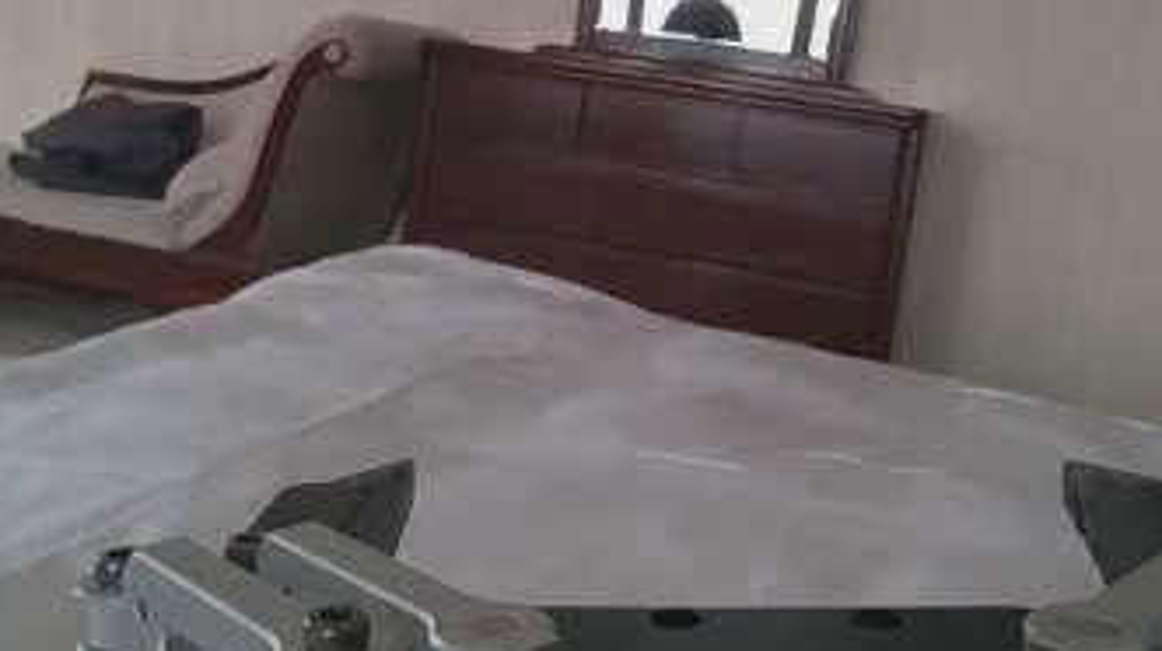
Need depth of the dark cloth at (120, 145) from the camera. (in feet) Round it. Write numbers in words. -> eleven feet
